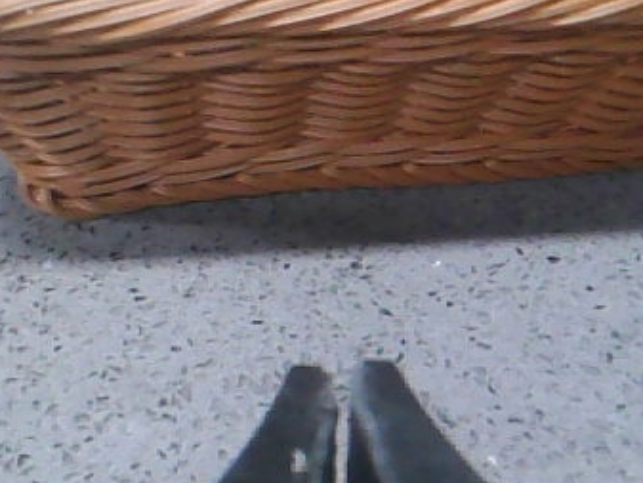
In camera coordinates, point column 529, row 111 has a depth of 8 inches.
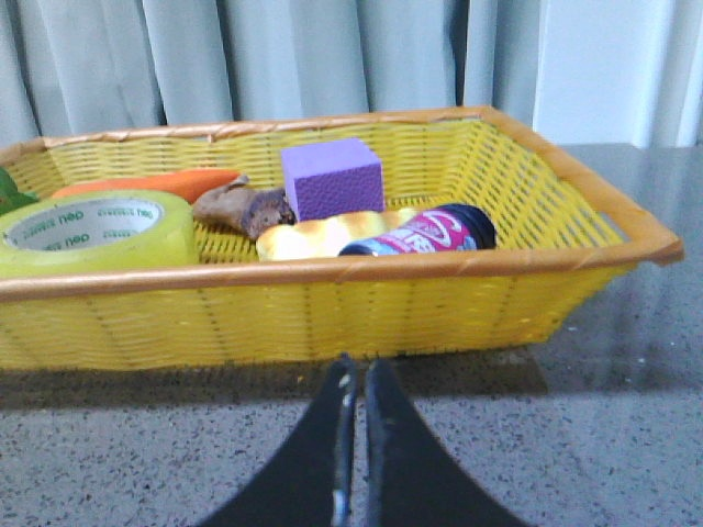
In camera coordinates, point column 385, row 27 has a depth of 24 inches.
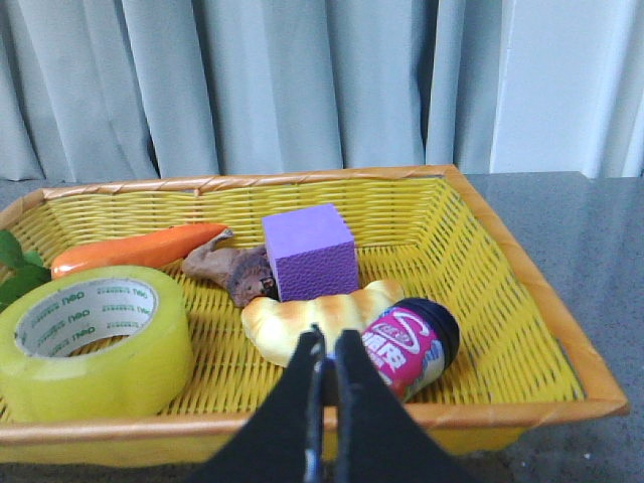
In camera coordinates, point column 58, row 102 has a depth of 23 inches.
